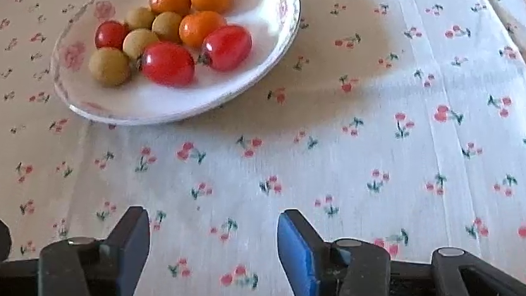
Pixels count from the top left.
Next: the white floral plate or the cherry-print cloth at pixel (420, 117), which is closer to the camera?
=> the cherry-print cloth
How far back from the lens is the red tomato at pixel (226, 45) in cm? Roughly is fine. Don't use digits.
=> thirty centimetres
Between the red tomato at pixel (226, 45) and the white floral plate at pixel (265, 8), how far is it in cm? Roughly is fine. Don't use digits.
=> six centimetres
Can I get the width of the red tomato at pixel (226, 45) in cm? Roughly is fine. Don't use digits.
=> three centimetres
